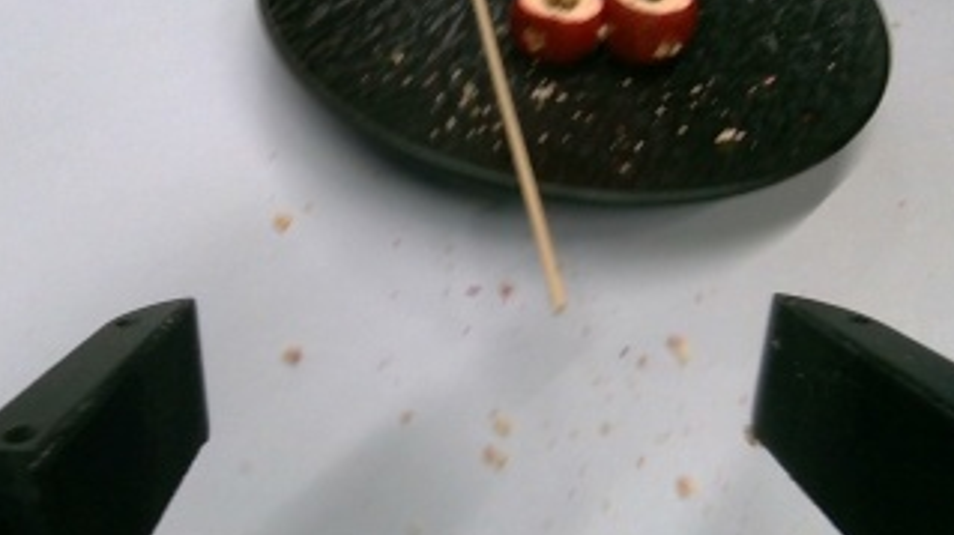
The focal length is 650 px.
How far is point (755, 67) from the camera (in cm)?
21.1
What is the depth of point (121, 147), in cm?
19.7
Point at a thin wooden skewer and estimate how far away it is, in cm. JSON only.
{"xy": [515, 141], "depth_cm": 17.9}
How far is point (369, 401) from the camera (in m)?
0.155
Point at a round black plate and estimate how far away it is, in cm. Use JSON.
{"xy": [695, 130], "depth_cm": 18.9}
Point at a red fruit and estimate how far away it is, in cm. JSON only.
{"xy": [554, 13], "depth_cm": 19.9}
